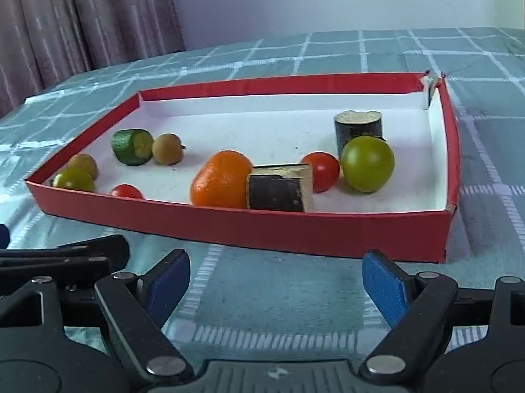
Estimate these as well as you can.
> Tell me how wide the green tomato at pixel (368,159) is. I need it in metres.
0.035 m.
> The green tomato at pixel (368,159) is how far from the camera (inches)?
8.9 in.
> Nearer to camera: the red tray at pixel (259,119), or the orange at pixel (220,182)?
The orange.
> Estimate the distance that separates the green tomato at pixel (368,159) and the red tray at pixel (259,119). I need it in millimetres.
156 mm.
